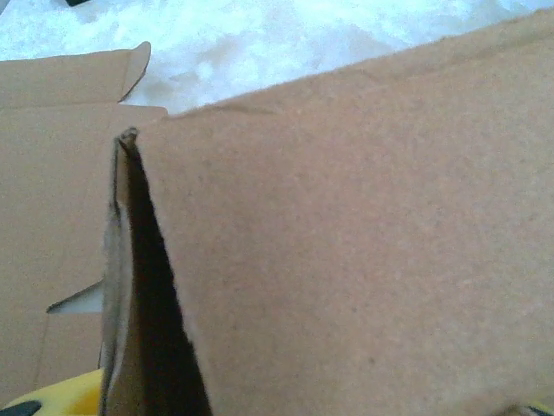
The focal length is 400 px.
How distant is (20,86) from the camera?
0.302 meters

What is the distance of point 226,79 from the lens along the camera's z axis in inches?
11.05

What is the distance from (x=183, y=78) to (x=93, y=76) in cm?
7.0

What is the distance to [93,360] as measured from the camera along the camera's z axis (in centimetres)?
19.4

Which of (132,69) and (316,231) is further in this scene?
(132,69)

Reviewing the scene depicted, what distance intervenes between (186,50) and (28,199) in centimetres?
15.5

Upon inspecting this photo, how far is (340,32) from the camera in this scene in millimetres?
289

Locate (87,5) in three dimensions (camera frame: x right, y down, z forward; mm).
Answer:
(-169, -180, 351)

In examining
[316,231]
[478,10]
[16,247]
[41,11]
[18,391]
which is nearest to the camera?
[316,231]

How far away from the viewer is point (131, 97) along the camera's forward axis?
0.285 m

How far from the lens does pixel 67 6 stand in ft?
1.162

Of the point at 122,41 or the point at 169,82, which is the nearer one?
the point at 169,82

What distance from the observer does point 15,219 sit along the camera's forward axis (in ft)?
0.794

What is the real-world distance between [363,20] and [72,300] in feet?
0.885

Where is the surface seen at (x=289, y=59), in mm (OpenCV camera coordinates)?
(9, -105, 282)

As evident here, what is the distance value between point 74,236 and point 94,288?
0.124 feet

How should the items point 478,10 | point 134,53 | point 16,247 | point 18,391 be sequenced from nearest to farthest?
1. point 18,391
2. point 16,247
3. point 478,10
4. point 134,53

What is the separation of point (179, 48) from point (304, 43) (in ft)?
0.316

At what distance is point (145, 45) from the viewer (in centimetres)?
31.2

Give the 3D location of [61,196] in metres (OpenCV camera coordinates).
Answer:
(-0.136, -0.007, 0.246)

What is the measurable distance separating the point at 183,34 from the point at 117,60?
55 mm

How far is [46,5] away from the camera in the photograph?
0.360 meters
